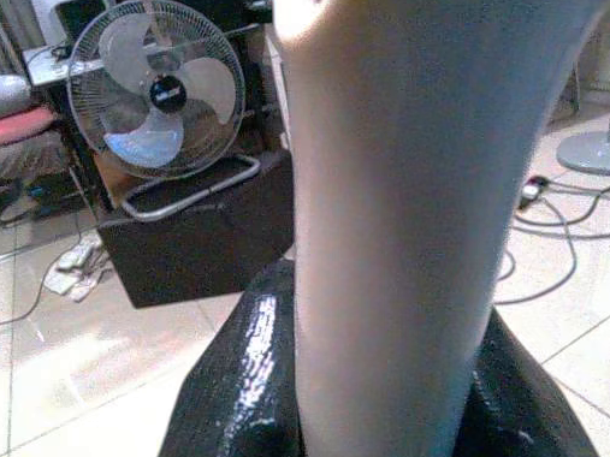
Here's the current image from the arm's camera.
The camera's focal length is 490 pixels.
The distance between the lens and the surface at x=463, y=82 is 56 mm.
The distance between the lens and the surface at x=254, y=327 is 66 mm.
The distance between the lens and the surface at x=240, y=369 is 60 mm.
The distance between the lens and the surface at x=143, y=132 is 1214 mm.
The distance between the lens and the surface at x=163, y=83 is 1184 mm.
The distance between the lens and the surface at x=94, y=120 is 1178 mm.
